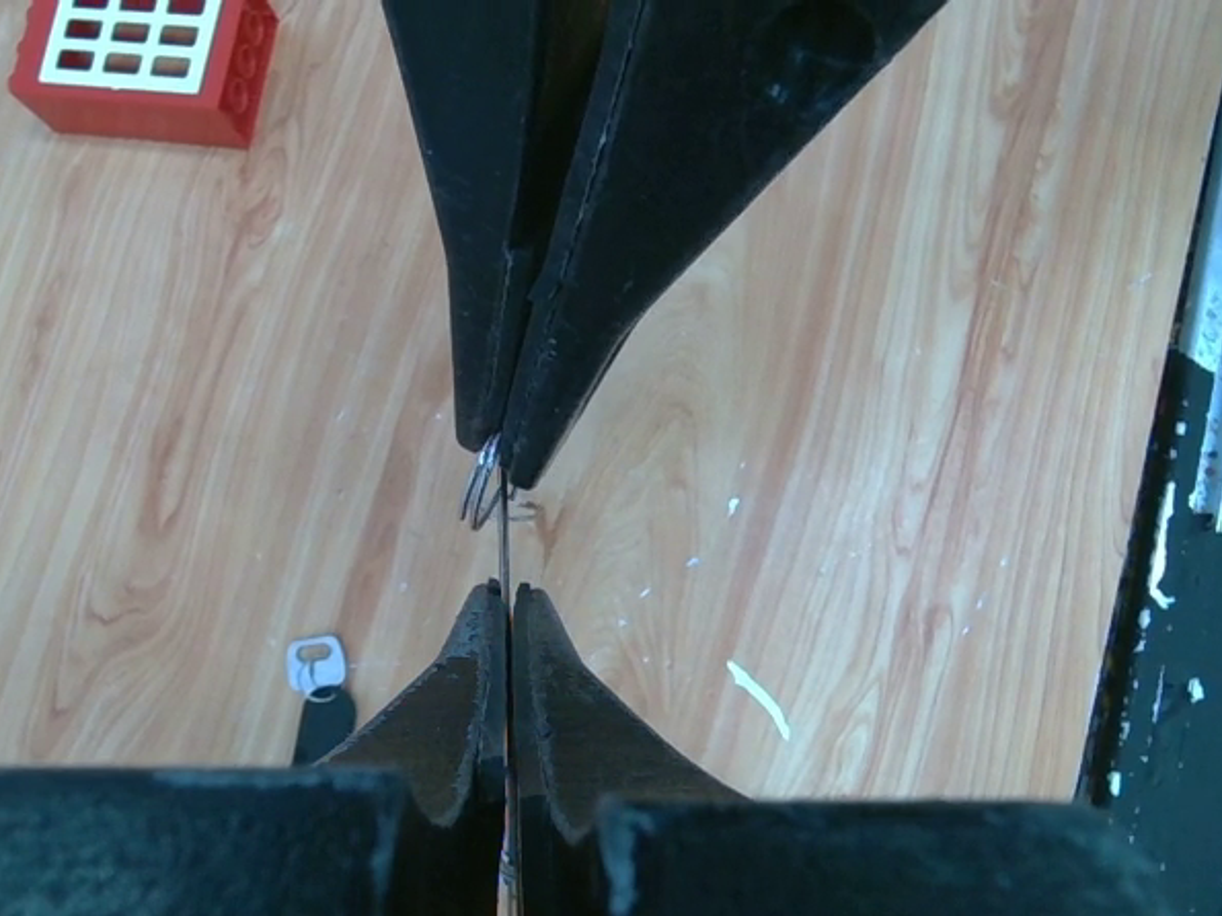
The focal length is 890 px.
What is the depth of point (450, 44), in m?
0.074
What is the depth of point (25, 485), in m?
0.375
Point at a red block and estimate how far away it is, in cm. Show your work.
Location: (144, 70)
Opposite edges: (18, 61), (266, 74)
Size in pixels = sqrt((266 - 18)^2 + (74 - 61)^2) = 248 px
Physical size ≈ 10.3 cm
Distance from the camera = focal length * physical size / size in pixels = 890 * 10.3 / 248 = 37.0 cm
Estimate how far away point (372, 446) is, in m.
0.358
